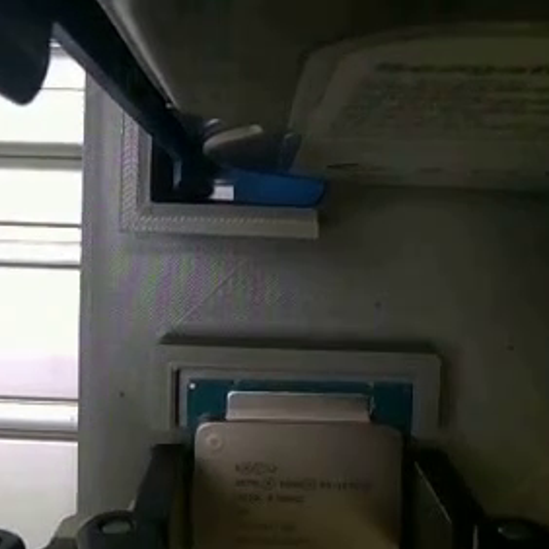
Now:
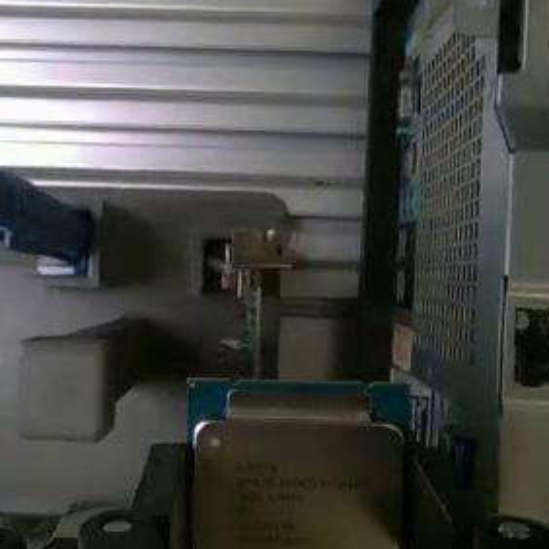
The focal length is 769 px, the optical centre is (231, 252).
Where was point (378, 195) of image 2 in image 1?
out of view
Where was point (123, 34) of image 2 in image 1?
out of view
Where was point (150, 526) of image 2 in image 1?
on the gripper
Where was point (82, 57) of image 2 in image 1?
out of view
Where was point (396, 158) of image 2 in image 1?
out of view
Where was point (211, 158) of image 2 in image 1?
out of view
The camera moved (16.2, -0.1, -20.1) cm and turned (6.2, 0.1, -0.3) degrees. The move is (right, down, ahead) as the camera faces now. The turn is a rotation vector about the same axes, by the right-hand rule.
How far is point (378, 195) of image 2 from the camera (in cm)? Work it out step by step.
In image 1: out of view, so can't triangulate
Depth by eye ≈ 34.7 cm
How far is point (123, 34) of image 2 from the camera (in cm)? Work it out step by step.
In image 1: out of view, so can't triangulate
Depth by eye ≈ 37.4 cm
